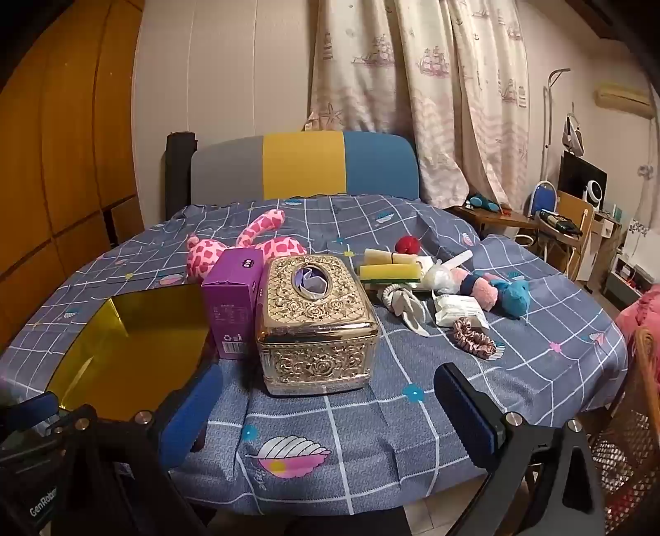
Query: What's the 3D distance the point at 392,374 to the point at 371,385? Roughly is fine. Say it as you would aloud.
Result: thirty-three millimetres
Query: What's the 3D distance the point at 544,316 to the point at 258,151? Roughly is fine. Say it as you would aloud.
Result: one thousand two hundred eighteen millimetres
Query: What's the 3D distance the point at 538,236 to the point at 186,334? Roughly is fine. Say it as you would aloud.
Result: two thousand one hundred twenty-nine millimetres
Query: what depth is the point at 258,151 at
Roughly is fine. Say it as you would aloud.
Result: one thousand twenty-four millimetres
